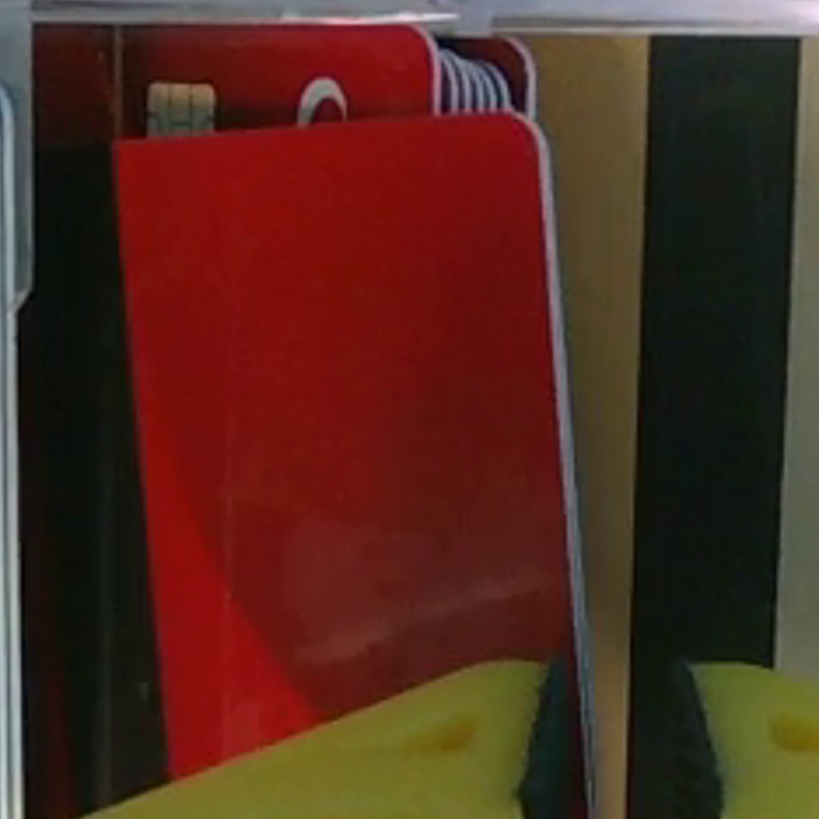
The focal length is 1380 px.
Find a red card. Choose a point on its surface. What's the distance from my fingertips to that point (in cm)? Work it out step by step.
Where the fingertips would meet: pixel (620, 729), depth ≈ 9.3 cm
Red card: pixel (341, 285), depth ≈ 9.7 cm
Forward = object depth - fingertip depth = 9.7 - 9.3 = 0.4 cm
Right of the fingertips ≈ -2.0 cm
Down from the fingertips ≈ -3.0 cm
Total distance = √(forward² + right² + down²) = √(0.4² + (-2.0)² + (-3.0)²) = 3.6 cm
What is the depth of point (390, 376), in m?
0.097
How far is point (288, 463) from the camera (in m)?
0.099
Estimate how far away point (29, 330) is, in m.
0.102
